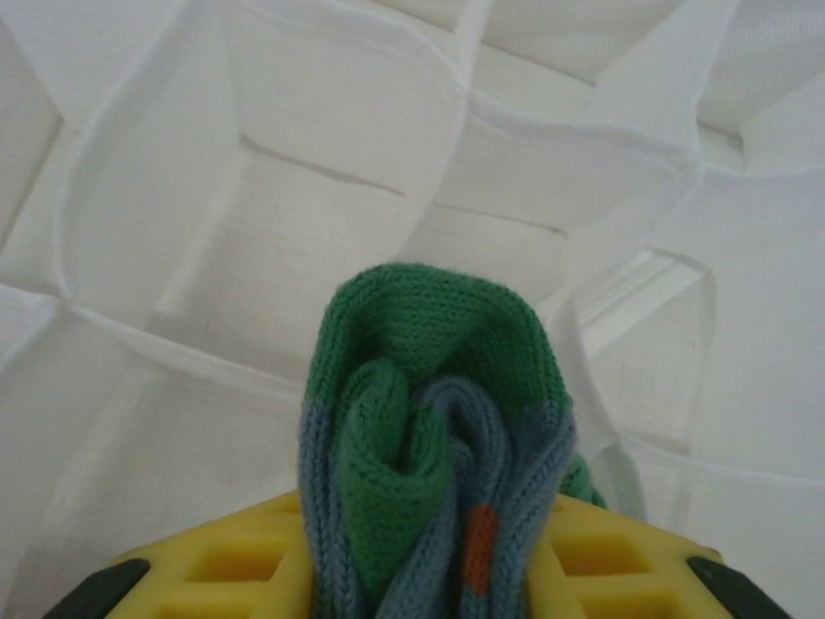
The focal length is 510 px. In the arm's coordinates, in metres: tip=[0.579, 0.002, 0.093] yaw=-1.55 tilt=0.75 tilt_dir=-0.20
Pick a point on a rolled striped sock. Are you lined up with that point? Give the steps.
Rolled striped sock: pixel (426, 388)
Spot straight below the gripper: (416, 506)
Gap right in the picture ~ -0.004 m
Gap up in the picture ~ 0.018 m
Picture right, in the arm's axes = (cos(yaw), sin(yaw)) = (cos(-1.55), sin(-1.55)) = (0.021, -1.000)
Picture up, in the arm's axes = (-sin(yaw), cos(yaw)) = (1.000, 0.021)
Move = gap right * picture right + gap up * picture up = -0.004 * (0.021, -1.000) + 0.018 * (1.000, 0.021) = (0.018, 0.004) m
Target = tip + move = (0.579, 0.002) + (0.018, 0.004) = (0.597, 0.006) m
Distance to move = sqrt(0.018**2 + 0.004**2) = 0.018 m
Lined up (within 0.02 m)? 0.018 < 0.02, so yes
